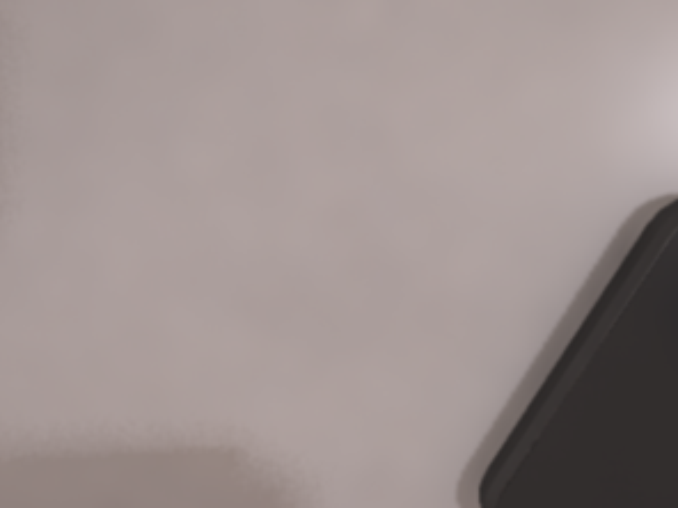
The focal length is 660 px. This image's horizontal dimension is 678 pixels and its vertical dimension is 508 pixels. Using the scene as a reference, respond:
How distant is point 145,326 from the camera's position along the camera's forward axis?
12.6cm

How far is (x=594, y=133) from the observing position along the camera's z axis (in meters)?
0.12

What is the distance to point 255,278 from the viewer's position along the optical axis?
123 mm

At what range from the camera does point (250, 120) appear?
117 millimetres

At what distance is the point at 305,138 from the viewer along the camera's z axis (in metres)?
0.12

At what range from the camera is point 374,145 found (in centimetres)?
11.8

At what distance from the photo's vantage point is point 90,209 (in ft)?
0.40

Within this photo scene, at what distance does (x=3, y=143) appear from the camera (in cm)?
11.9

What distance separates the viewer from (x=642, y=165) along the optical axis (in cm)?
11.8

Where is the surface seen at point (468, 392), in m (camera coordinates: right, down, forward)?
(0.025, 0.027, 0.127)
